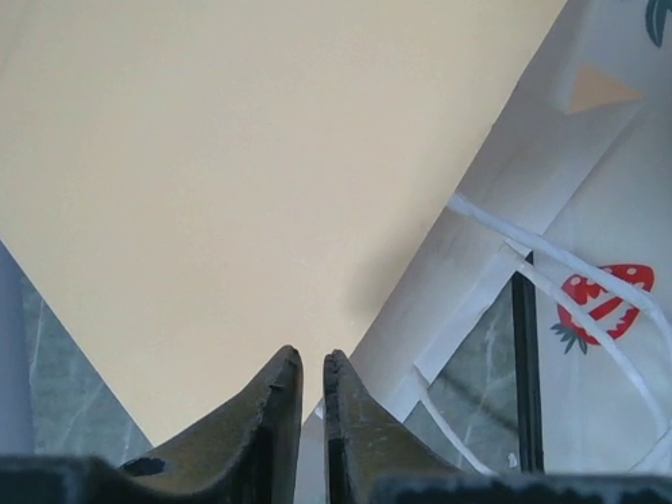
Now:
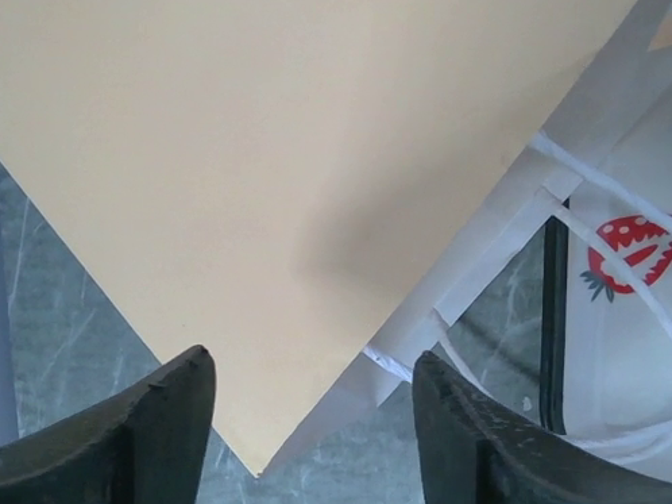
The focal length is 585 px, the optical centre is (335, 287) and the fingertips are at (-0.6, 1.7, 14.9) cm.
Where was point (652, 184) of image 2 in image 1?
[613, 236]
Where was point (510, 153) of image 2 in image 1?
[429, 216]
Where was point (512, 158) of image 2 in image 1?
[430, 222]
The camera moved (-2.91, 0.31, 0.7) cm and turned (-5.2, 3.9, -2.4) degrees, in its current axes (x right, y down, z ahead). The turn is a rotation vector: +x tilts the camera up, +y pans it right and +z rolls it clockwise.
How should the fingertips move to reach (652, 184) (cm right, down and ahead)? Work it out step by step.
In image 1: (613, 236)
Lens distortion: small
With the camera's turn undone = (613, 236) rotated by (5.2, -3.9, 2.4) degrees = (571, 195)
Shift in x = 571 - 652 = -81 px
Pixels from centre = 571 - 335 = 236 px
Depth = (focal length * move right - pixels from centre * move ahead) / shift = (585 * (-2.91) - 236 * 0.7) / (-81) = (-1702.35 - 165.2) / (-81) = -1867.55 / (-81) = 23.1 cm
Right of the camera = (x - centre x) * depth / focal length = (652 - 335) * 23.1 / 585 = 12.5 cm
Down from the camera = (y - centre y) * depth / focal length = (184 - 287) * 23.1 / 585 = -4.1 cm
Offset = (right, down, depth) - fingertips = (12.5, -4.1, 23.1) - (-0.6, 1.7, 14.9) = (13.1, -5.8, 8.2) cm
Is that point where the fingertips would close? no
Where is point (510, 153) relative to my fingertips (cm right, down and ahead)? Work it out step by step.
In image 1: (429, 216)
Lens distortion: small
With the camera's turn undone = (429, 216) rotated by (5.2, -3.9, 2.4) degrees = (394, 165)
Shift in x = 394 - 510 = -116 px
Pixels from centre = 394 - 335 = 59 px
Depth = (focal length * move right - pixels from centre * move ahead) / shift = (585 * (-2.91) - 59 * 0.7) / (-116) = (-1702.35 - 41.3) / (-116) = -1743.65 / (-116) = 15.0 cm
Right of the camera = (x - centre x) * depth / focal length = (510 - 335) * 15.0 / 585 = 4.5 cm
Down from the camera = (y - centre y) * depth / focal length = (153 - 287) * 15.0 / 585 = -3.4 cm
Offset = (right, down, depth) - fingertips = (4.5, -3.4, 15.0) - (-0.6, 1.7, 14.9) = (5.1, -5.1, 0.1) cm
Is that point where the fingertips would close? no
